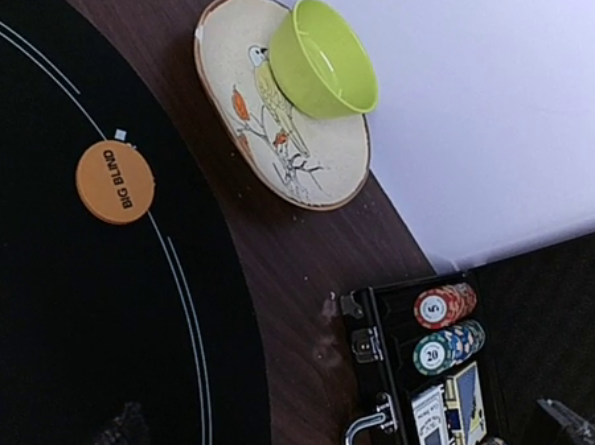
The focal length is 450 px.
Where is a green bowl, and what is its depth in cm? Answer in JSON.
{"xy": [299, 64], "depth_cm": 32.3}
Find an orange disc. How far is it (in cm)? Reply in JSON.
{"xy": [114, 181], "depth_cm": 22.6}
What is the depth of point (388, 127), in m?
0.450
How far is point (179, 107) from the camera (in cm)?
29.0
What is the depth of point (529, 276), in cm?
46.1
